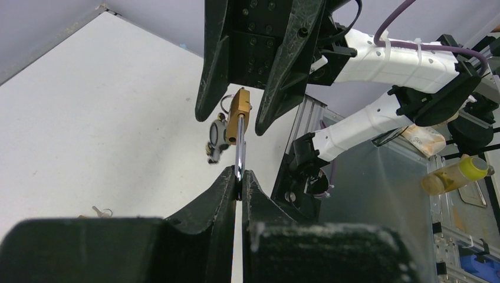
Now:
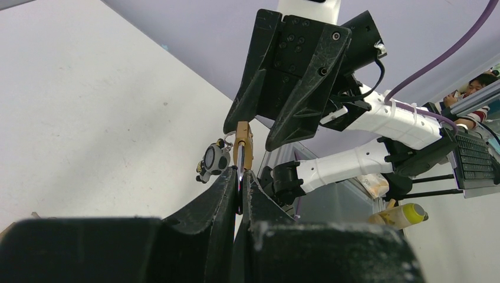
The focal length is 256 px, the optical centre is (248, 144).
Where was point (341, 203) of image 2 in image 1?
[385, 167]
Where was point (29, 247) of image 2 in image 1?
on the gripper
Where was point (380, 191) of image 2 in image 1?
[435, 148]
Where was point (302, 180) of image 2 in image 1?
[318, 151]
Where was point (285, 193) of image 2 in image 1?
[307, 165]
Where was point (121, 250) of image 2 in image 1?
on the gripper
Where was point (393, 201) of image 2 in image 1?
[466, 156]
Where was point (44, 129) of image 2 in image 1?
[92, 140]
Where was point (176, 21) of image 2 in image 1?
[186, 19]
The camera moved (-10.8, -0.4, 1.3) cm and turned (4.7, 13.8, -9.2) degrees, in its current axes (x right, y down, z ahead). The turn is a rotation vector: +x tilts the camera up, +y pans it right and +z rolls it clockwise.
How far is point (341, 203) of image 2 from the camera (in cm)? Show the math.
In image 1: (385, 167)
Lens distortion: small
With the camera's turn undone = (385, 167) rotated by (-4.7, -13.8, 9.2) degrees = (309, 201)
Disparity in x = 309 − 341 = -32 px
Pixels from centre = 309 − 248 = 61 px
Depth = (focal length × move right − pixels from centre × move ahead) / disparity = (256 × (-10.8) − 61 × 1.3) / (-32) = (-2764.8 − 79.3) / (-32) = -2844.1 / (-32) = 88.9 cm
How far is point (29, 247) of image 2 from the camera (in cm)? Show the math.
In image 1: it moves with the camera, so can't triangulate
Depth by eye ≈ 3.1 cm
